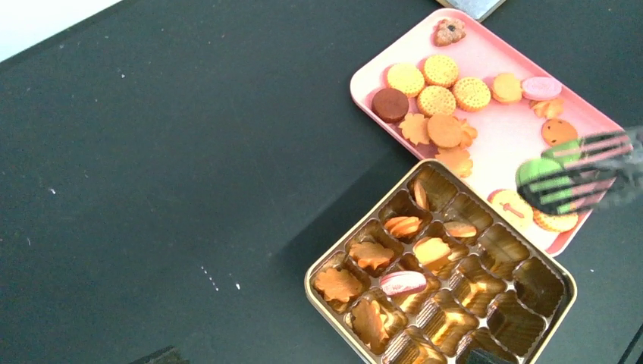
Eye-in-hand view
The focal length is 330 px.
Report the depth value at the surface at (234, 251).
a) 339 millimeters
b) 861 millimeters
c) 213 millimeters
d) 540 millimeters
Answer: a) 339 millimeters
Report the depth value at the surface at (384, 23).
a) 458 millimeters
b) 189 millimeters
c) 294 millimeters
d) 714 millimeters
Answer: a) 458 millimeters
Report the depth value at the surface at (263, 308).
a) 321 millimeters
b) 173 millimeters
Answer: a) 321 millimeters
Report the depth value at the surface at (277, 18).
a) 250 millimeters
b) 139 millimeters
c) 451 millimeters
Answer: c) 451 millimeters
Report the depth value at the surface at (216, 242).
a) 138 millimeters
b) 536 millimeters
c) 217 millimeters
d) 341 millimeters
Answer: d) 341 millimeters
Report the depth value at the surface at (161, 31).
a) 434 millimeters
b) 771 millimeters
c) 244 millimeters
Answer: a) 434 millimeters
